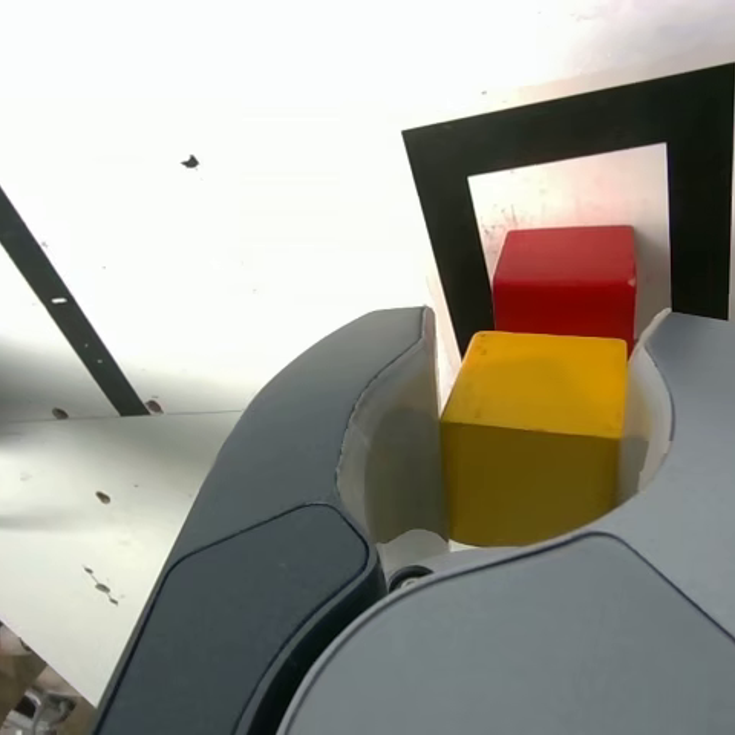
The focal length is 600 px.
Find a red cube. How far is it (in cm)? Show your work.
Pixel: (565, 279)
Endpoints: (494, 282), (636, 288)
Apparent size = sqrt((636 - 494)^2 + (288 - 282)^2) = 142 px
Real size ≈ 4.0 cm
Distance from the camera = focal length * real size / apparent size = 600 * 4.0 / 142 = 16.9 cm
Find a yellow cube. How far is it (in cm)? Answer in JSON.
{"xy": [501, 475], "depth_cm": 11.8}
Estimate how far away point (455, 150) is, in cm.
19.2
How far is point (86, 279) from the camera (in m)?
0.259
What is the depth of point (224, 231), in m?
0.229
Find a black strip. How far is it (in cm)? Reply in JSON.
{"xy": [103, 371], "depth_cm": 29.2}
